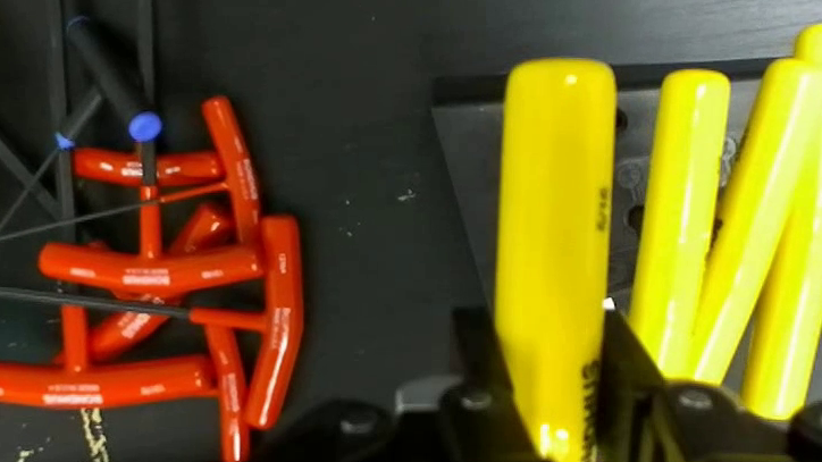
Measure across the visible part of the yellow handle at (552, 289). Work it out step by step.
Real size: about 1.9 cm
Edges: (497, 287), (604, 292)
Size in pixels = sqrt((604 - 497)^2 + (292 - 287)^2) = 107 px
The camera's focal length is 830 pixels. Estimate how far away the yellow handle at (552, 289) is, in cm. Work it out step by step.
Depth = focal length * real size / size in pixels = 830 * 1.9 / 107 = 14.7 cm
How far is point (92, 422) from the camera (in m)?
0.439
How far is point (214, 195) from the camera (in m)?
0.391
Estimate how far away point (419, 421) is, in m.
0.129
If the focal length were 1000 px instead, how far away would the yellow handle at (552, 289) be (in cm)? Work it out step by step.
Depth = focal length * real size / size in pixels = 1000 * 1.9 / 107 = 17.8 cm
